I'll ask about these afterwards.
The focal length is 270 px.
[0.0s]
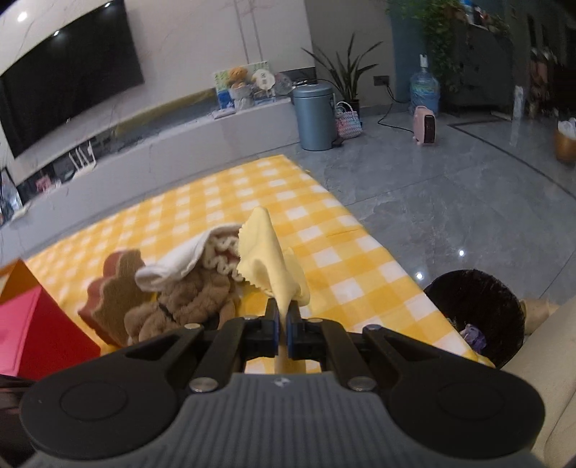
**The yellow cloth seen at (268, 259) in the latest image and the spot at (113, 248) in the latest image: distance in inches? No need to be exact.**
approximately 16 in

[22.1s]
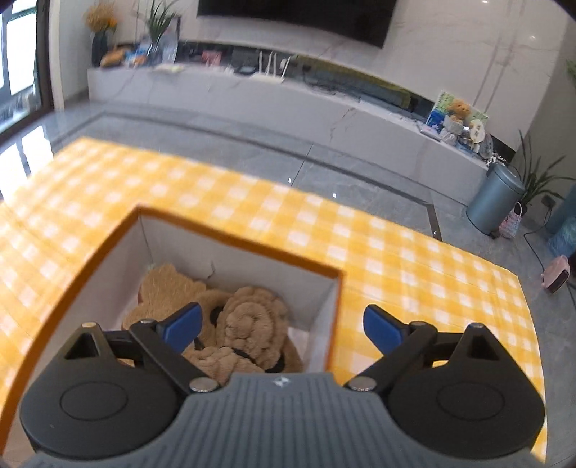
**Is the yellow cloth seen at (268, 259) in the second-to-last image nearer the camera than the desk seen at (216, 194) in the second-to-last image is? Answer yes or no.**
yes

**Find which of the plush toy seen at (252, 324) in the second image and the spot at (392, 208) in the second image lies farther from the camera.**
the spot at (392, 208) in the second image

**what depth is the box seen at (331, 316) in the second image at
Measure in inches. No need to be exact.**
approximately 8 in

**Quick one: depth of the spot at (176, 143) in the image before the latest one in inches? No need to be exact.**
approximately 58 in

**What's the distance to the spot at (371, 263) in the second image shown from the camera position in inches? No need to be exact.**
approximately 16 in

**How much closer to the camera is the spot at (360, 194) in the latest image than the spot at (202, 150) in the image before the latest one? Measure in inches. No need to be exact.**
12 in

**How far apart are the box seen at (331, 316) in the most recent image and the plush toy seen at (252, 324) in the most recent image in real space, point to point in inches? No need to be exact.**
approximately 3 in

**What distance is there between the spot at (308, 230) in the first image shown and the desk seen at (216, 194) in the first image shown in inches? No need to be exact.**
approximately 9 in

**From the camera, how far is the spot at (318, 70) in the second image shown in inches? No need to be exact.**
approximately 57 in

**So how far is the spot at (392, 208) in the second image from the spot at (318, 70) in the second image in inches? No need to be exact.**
approximately 39 in

